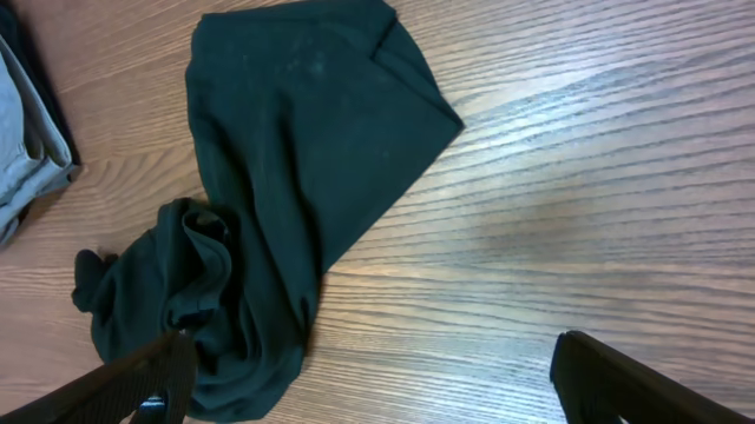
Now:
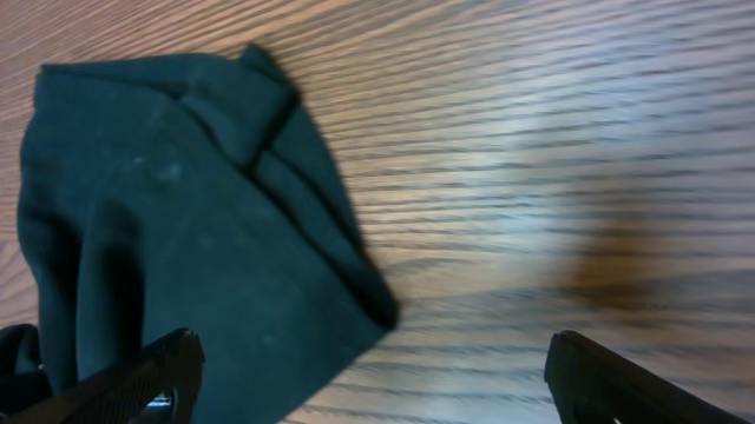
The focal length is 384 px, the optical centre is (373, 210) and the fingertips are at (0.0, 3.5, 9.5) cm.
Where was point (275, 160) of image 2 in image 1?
[385, 52]
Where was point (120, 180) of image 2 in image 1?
[286, 75]
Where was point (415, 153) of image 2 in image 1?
[466, 40]
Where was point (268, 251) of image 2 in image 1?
[386, 102]
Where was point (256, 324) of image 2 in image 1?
[377, 145]
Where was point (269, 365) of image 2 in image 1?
[386, 169]
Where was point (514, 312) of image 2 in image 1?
[521, 110]
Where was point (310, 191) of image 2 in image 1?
[410, 66]
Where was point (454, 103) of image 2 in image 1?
[486, 11]
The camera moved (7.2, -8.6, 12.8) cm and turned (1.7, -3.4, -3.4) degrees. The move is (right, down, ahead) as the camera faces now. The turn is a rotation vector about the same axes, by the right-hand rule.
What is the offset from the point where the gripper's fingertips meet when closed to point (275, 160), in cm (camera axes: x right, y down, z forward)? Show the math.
Match in image 1: (385, 52)
Lens distortion: small
Without the rotation = (385, 52) rotated by (-1.7, 3.4, 3.4) degrees = (417, 66)
Parallax in x = 417 - 275 = 142 px
Pixels from centre = 417 - 373 = 44 px
Depth = (focal length * move right - pixels from centre * move ahead) / parallax = (384 * 7.2 - 44 * 12.8) / 142 = (2764.8 - 563.2) / 142 = 2201.6 / 142 = 15.5 cm
Right of the camera = (x - centre x) * depth / focal length = (275 - 373) * 15.5 / 384 = -4.0 cm
Down from the camera = (y - centre y) * depth / focal length = (160 - 210) * 15.5 / 384 = -2.0 cm
From the fingertips = (right, down, depth) - fingertips = (-4.0, -2.0, 15.5) - (0.0, 3.5, 9.5) = (-4.0, -5.5, 6.0) cm
Between the fingers? no
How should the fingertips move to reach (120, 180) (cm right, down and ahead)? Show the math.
Match in image 1: (286, 75)
Lens distortion: small
Without the rotation = (286, 75) rotated by (-1.7, 3.4, 3.4) degrees = (318, 85)
Parallax in x = 318 - 120 = 198 px
Pixels from centre = 318 - 373 = -55 px
Depth = (focal length * move right - pixels from centre * move ahead) / parallax = (384 * 7.2 - (-55) * 12.8) / 198 = (2764.8 - (-704)) / 198 = 3468.8 / 198 = 17.5 cm
Right of the camera: about -11.7 cm
Down from the camera: about -1.4 cm
From the fingertips = (right, down, depth) - fingertips = (-11.7, -1.4, 17.5) - (0.0, 3.5, 9.5) = (-11.7, -4.9, 8.0) cm
Between the fingers? no
